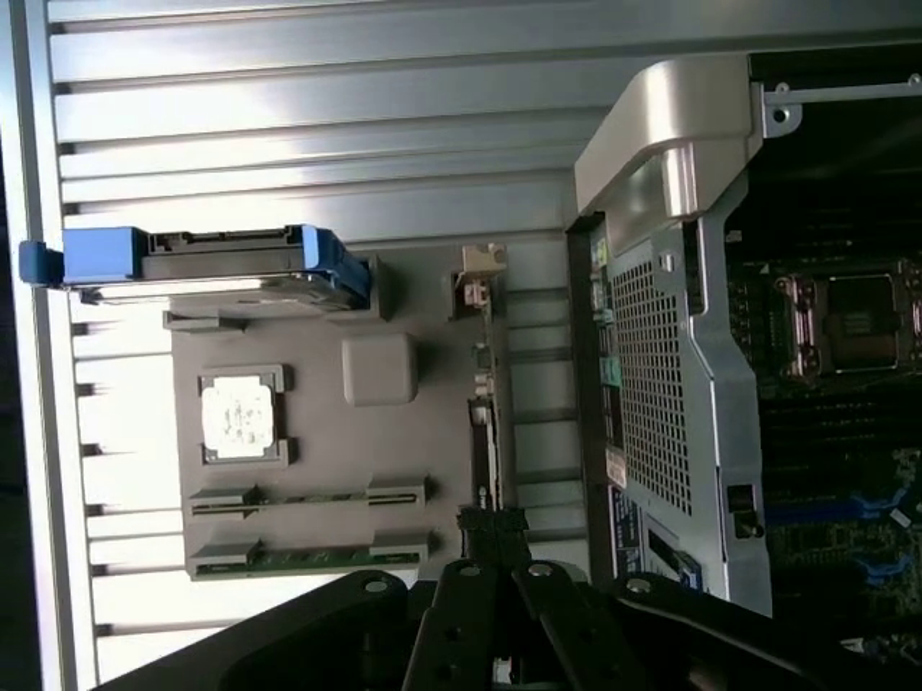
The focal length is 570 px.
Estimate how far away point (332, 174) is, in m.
0.373
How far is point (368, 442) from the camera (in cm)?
36.3
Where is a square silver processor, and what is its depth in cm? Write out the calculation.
Position in the image: (241, 403)
Edges: (242, 367), (246, 462)
Size in the image = √((246 − 242)² + (462 − 367)²) = 95 px
True size ≈ 5.9 cm
Distance = focal length × true size / size in the image = 570 × 5.9 / 95 = 35.4 cm
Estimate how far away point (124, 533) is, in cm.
37.1
